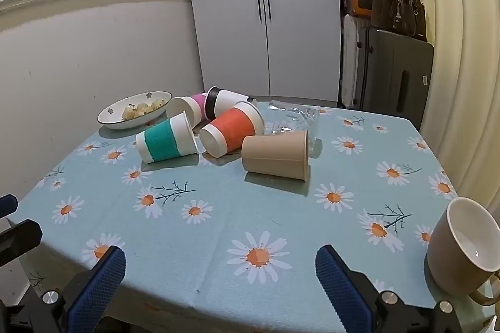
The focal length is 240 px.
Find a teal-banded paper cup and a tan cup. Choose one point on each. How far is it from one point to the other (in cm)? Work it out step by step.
Teal-banded paper cup: at (171, 139), depth ≈ 35.9 cm
Tan cup: at (270, 154), depth ≈ 29.8 cm
Gap in the image plane ≈ 14.3 cm
Depth gap = 35.9 - 29.8 = 6.1 cm
Distance = √(gap in the image plane² + depth gap²) = √(14.3² + 6.1²) = 15.5 cm
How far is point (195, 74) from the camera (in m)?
1.606
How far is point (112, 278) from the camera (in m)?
0.095
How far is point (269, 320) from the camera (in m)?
0.180
